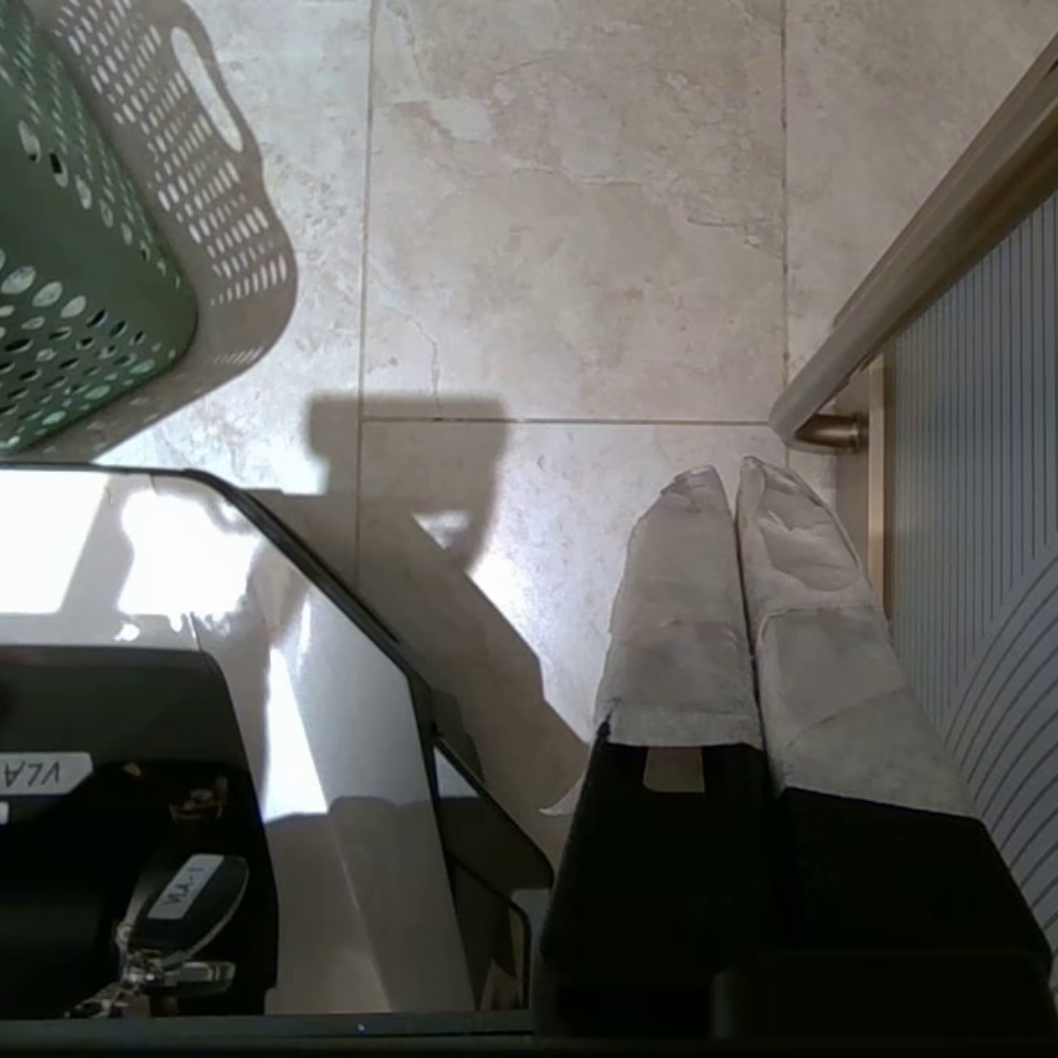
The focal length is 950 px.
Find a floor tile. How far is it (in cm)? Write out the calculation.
Location: (573, 171)
Edge pixels: (371, 210), (781, 210)
Size in the image = 781 - 371 = 410 px
True size: about 32.2 cm
Distance from the camera = focal length * true size / size in the image = 950 * 32.2 / 410 = 74.6 cm
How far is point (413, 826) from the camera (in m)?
0.490
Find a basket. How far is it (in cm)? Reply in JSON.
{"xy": [33, 318], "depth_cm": 52.4}
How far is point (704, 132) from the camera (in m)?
0.747
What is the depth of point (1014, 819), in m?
0.419
